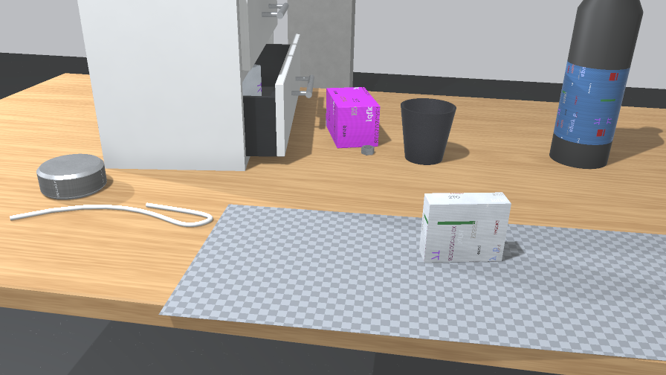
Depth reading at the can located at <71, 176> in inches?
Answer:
29.2
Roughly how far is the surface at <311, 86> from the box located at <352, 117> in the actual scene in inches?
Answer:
4.9
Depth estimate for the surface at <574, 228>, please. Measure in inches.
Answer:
27.8
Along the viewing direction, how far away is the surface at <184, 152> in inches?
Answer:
33.0
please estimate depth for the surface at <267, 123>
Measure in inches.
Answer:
33.2
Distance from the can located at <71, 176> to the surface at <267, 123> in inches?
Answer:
10.9
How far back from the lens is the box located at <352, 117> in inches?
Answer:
36.4
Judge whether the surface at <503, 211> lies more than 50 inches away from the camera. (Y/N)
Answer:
N.
